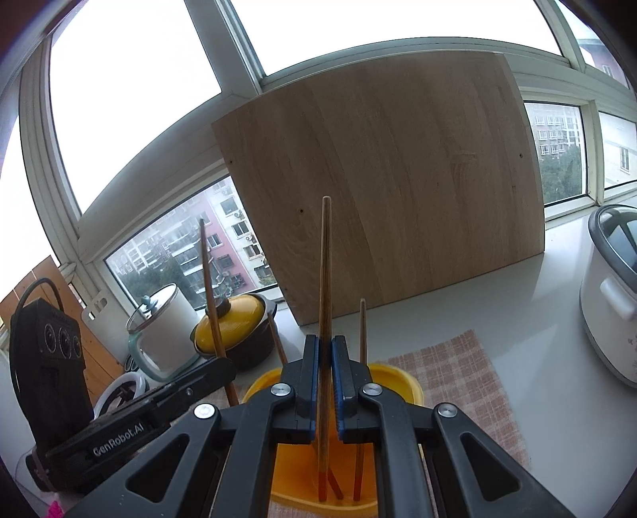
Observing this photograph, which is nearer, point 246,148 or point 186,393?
point 186,393

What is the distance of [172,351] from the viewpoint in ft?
1.46

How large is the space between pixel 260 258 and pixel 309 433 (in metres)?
0.54

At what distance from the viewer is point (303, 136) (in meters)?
0.33

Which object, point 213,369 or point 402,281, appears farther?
point 402,281

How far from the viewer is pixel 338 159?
33.8 cm

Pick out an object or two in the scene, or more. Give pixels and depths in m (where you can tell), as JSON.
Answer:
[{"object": "yellow-lidded black pot", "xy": [235, 327], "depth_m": 0.389}, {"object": "large wooden board", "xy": [398, 191], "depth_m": 0.350}, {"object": "white glass-lidded pot", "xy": [163, 327]}, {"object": "yellow cup", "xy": [402, 375], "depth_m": 0.158}, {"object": "white cooker", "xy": [609, 303]}, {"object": "pink checked cloth", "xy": [458, 367], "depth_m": 0.273}]

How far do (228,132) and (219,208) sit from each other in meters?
0.21

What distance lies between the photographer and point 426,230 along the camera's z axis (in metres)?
0.37

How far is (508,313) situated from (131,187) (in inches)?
30.57

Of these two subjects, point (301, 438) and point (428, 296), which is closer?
point (301, 438)

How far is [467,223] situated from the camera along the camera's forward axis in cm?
35.7

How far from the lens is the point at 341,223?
0.38 meters

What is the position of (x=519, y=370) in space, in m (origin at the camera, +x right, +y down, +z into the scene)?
(0.258, 0.121, 0.221)

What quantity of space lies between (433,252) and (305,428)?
1.270ft

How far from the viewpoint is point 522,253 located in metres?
0.36

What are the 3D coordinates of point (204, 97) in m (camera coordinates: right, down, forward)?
(-0.223, -0.346, 0.338)

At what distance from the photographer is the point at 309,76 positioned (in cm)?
28.1
